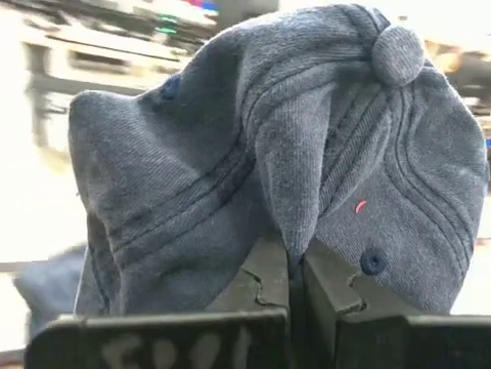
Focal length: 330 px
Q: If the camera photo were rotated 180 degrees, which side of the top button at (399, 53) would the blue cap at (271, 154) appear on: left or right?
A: right
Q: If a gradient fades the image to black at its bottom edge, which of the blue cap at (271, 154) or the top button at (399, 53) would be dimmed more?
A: the blue cap
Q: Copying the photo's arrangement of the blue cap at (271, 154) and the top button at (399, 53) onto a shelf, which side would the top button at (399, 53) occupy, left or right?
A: right
